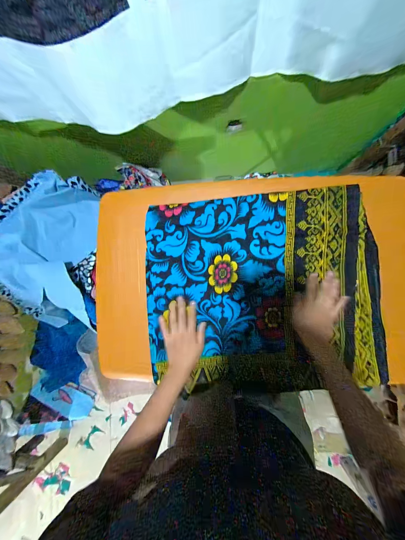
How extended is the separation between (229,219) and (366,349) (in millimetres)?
420

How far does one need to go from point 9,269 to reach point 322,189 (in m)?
0.972

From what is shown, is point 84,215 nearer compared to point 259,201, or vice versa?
point 259,201

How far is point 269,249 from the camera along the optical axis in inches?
18.50

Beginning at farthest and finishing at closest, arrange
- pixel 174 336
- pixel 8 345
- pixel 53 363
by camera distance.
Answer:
pixel 53 363, pixel 8 345, pixel 174 336

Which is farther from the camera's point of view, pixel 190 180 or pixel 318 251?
pixel 190 180

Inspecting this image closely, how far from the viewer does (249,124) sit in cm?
90.9

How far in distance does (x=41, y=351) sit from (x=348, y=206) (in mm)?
1645

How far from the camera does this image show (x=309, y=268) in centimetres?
46.2

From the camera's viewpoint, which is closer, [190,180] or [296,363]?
[296,363]

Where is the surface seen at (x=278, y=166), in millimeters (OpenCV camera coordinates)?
(386, -525, 1023)

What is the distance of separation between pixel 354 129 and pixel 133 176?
0.957 meters

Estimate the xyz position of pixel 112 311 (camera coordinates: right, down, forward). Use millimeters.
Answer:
(-293, 134, 656)

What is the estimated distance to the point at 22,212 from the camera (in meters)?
0.570

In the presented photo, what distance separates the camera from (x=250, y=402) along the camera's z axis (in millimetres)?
431

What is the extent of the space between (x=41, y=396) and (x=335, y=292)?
1655mm

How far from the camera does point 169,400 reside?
15.57 inches

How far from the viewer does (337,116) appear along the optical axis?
2.575 feet

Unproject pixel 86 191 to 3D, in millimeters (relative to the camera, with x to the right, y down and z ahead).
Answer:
(-416, -282, 724)

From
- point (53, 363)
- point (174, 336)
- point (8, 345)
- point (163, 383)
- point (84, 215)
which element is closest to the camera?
point (163, 383)

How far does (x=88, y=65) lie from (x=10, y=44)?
0.147m

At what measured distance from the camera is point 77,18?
349 mm

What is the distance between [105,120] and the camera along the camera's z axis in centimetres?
58.6
